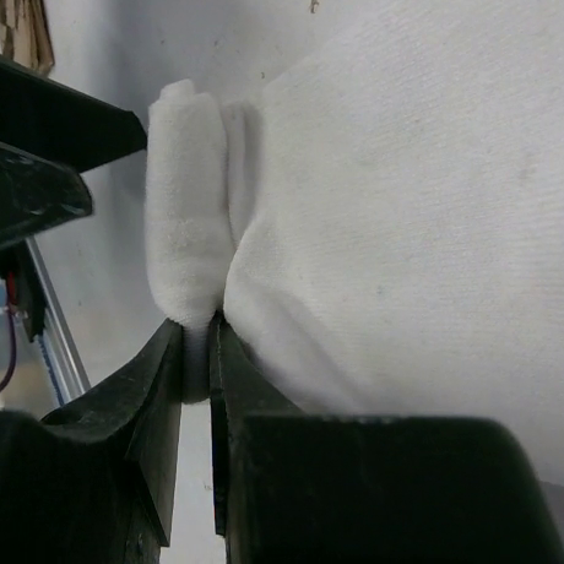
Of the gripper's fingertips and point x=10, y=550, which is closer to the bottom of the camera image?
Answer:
Point x=10, y=550.
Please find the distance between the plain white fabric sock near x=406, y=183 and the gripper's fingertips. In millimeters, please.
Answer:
77 mm.
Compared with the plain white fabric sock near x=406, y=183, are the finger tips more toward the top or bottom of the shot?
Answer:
Bottom.
